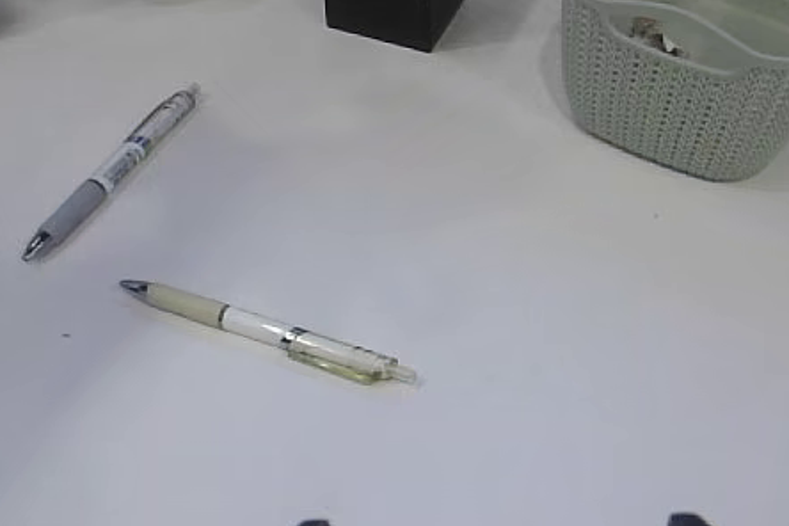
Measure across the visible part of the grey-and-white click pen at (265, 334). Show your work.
Actual size: about 14.9 cm
Endpoints: (121, 287), (415, 383)
Size in pixels = sqrt((415 - 121)^2 + (383 - 287)^2) = 309 px
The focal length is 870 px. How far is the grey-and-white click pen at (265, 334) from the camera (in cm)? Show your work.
Depth = focal length * actual size / size in pixels = 870 * 14.9 / 309 = 42.0 cm
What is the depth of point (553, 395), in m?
0.404
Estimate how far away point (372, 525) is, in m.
0.359
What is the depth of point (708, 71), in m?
0.434
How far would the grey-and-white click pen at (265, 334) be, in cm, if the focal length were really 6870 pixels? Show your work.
Depth = focal length * actual size / size in pixels = 6870 * 14.9 / 309 = 331.3 cm
